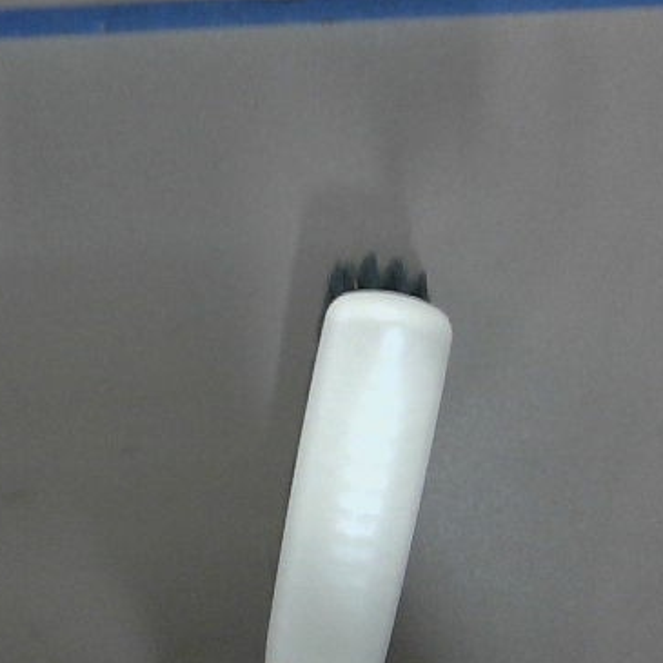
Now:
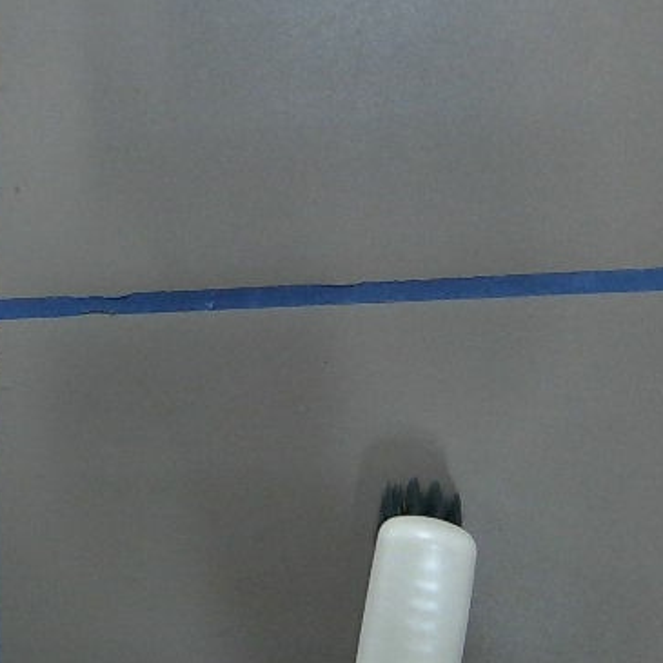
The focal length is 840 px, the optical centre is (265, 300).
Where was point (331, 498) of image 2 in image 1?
[264, 281]
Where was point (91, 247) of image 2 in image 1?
out of view
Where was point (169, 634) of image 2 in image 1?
[63, 452]
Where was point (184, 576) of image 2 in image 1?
[79, 382]
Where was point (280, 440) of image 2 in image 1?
[198, 208]
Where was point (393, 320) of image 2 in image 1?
[346, 46]
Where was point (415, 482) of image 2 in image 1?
[371, 259]
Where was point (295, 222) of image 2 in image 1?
out of view
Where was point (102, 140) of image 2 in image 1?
out of view
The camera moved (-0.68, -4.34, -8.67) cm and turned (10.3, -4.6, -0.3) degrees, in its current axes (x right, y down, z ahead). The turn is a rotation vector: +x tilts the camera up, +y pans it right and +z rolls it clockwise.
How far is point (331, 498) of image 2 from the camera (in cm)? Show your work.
Match in image 1: (264, 281)
Lens distortion: small
With the camera's turn undone = (264, 281) rotated by (-10.3, 4.6, 0.3) degrees = (332, 434)
Disparity in y = 434 - 498 = -64 px
Pixels from centre = 434 - 300 = 134 px
Depth = (focal length * move down - pixels from centre * move ahead) / disparity = (840 * (-4.34) - 134 * (-8.67)) / (-64) = (-3645.6 - (-1161.78)) / (-64) = -2483.82 / (-64) = 38.8 cm
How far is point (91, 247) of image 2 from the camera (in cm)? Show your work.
Match in image 1: out of view, so can't triangulate
Estimated depth ~ 40.1 cm
